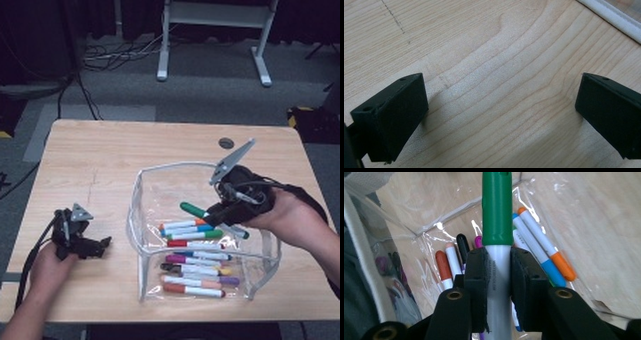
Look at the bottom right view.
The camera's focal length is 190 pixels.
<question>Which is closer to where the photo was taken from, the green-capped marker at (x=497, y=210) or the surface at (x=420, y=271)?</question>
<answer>the green-capped marker at (x=497, y=210)</answer>
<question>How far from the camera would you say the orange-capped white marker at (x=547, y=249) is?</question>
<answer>0.29 metres</answer>
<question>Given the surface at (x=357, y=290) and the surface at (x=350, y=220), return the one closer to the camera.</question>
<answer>the surface at (x=350, y=220)</answer>
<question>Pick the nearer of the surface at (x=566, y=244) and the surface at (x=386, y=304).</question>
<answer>the surface at (x=386, y=304)</answer>
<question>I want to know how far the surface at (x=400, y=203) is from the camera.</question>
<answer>0.32 metres</answer>
